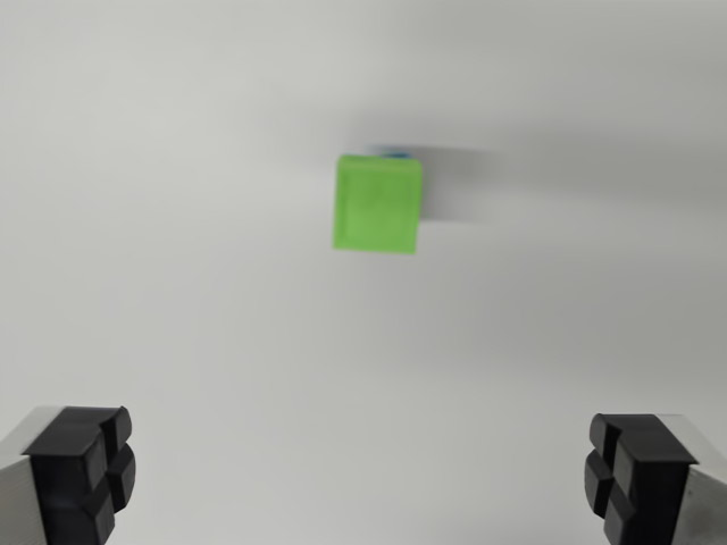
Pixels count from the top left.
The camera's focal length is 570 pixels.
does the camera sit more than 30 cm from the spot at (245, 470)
yep
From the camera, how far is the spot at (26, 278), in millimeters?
That's 486 mm.
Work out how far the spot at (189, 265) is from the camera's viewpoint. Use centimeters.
I'd estimate 48.2 cm.
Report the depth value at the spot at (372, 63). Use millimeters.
Approximately 434 mm.
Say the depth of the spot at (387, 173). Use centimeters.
The depth is 35.5 cm.
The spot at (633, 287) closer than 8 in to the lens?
nope
